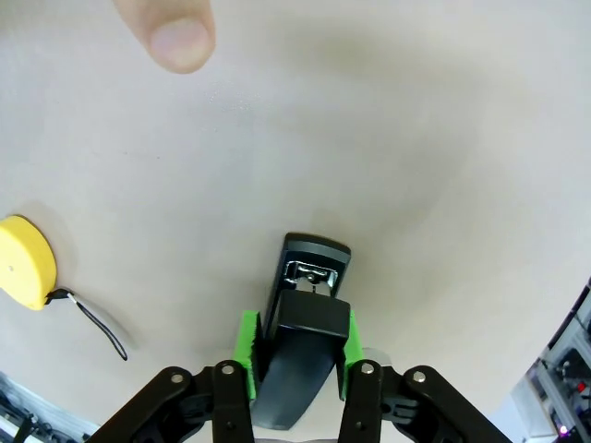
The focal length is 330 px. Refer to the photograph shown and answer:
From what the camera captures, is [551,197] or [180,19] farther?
[551,197]

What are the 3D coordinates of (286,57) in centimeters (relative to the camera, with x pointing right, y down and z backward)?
(-0.4, -7.1, -12.7)

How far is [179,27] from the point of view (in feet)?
0.399

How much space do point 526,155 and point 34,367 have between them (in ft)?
1.387

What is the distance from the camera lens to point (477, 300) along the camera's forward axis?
0.564ft

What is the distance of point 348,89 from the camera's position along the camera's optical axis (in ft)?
0.430

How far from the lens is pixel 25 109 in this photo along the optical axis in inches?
5.39

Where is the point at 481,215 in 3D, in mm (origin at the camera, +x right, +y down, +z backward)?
(94, -7, -151)

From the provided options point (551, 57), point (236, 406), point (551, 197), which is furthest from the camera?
point (551, 197)

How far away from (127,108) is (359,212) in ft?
0.395

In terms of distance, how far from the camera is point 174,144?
0.144 metres

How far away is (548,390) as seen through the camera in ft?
3.629

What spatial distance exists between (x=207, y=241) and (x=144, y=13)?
116 mm

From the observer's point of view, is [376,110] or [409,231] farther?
[409,231]

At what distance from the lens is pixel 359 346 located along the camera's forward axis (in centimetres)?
11.5

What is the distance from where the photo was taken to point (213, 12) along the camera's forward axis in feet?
0.390

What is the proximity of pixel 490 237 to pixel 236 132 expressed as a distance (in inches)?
5.39

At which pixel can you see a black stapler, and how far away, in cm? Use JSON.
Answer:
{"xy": [314, 254], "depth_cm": 15.5}
